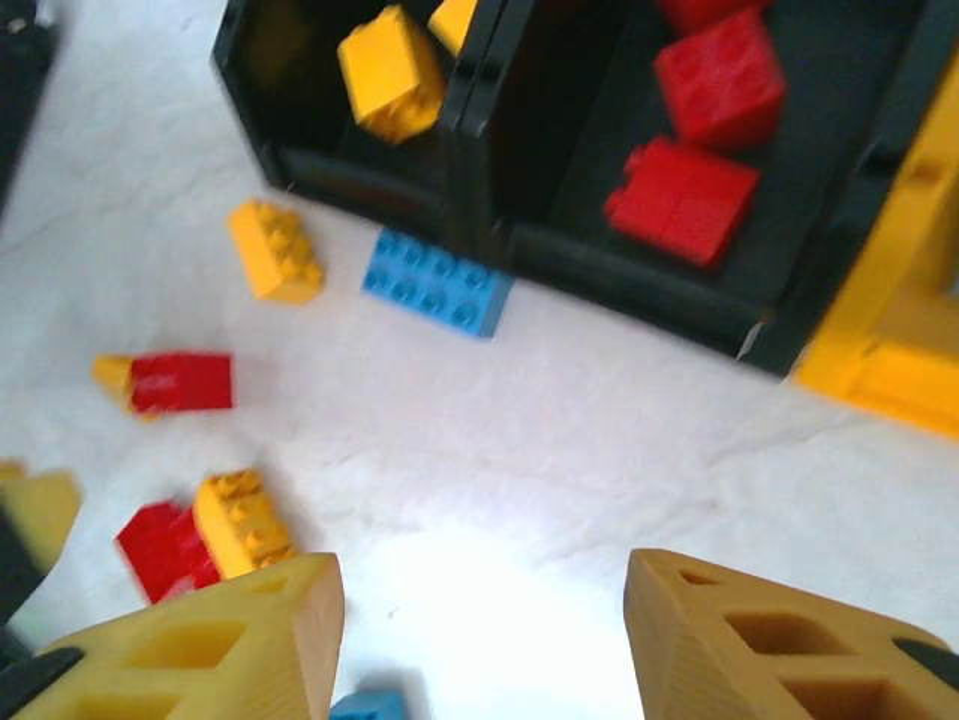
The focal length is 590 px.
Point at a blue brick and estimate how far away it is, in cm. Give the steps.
Location: (411, 273)
Endpoints: (372, 257), (501, 311)
Span in the image = √((501 − 372)² + (311 − 257)²) = 140 px
Actual span ≈ 6.5 cm
Depth = focal length × actual span / span in the image = 590 × 6.5 / 140 = 27.4 cm
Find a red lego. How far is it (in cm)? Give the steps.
Location: (721, 75)
Endpoints: (705, 32), (744, 146)
Span in the image = √((744 − 705)² + (146 − 32)²) = 120 px
Actual span ≈ 4.2 cm
Depth = focal length × actual span / span in the image = 590 × 4.2 / 120 = 20.6 cm
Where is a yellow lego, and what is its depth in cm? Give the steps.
Location: (387, 60)
Endpoints: (348, 91), (435, 58)
Span in the image = √((435 − 348)² + (91 − 58)²) = 93 px
Actual span ≈ 4.3 cm
Depth = focal length × actual span / span in the image = 590 × 4.3 / 93 = 27.3 cm
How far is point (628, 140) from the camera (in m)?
0.244
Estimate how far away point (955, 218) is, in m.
0.185
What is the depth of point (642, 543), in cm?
23.9
